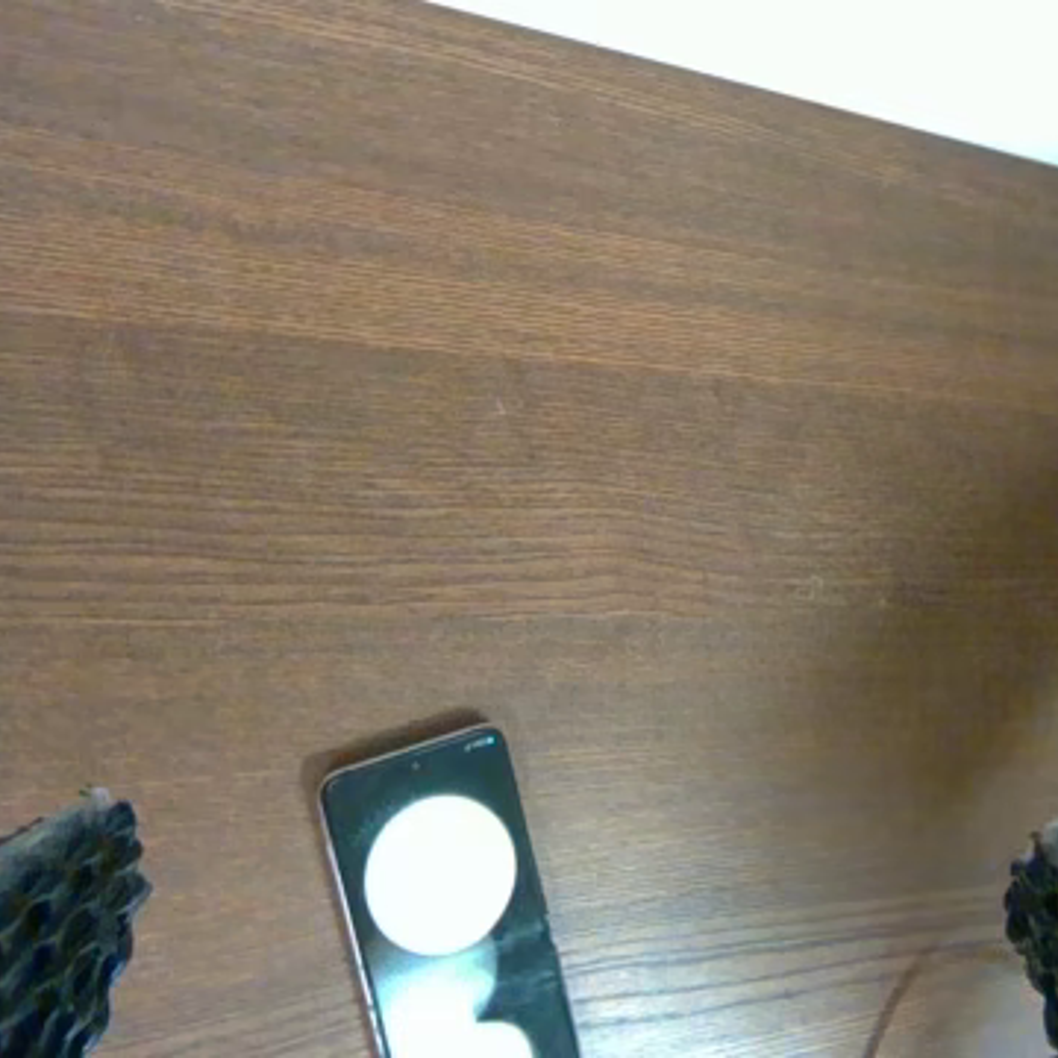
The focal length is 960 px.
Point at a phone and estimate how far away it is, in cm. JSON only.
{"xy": [424, 818], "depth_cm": 34.9}
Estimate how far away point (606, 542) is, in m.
0.399
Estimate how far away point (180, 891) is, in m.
0.316
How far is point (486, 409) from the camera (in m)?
0.383
